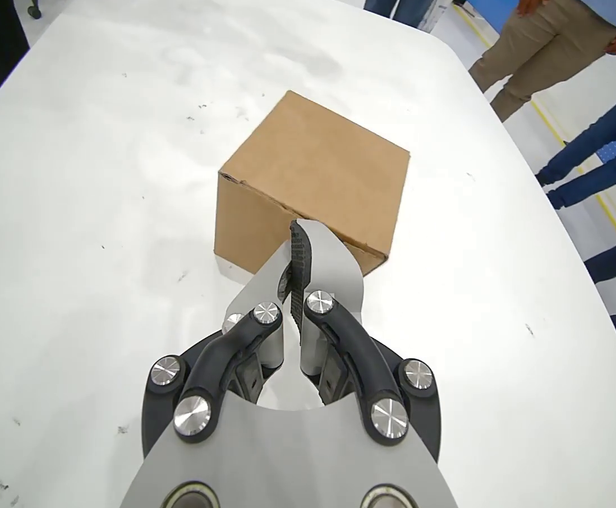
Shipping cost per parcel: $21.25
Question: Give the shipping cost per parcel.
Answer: The shipping cost per parcel is $21.25.

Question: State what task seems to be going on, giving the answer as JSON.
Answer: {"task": "approaching or grasping a cardboard box on a table with a gripper"}

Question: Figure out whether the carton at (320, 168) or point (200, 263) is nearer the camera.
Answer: The carton at (320, 168)

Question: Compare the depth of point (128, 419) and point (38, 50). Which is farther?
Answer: Point (38, 50)

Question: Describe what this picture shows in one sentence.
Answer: A two-fingered gripper reaches toward a closed brown cardboard box on a white table, with a few people standing in the background.

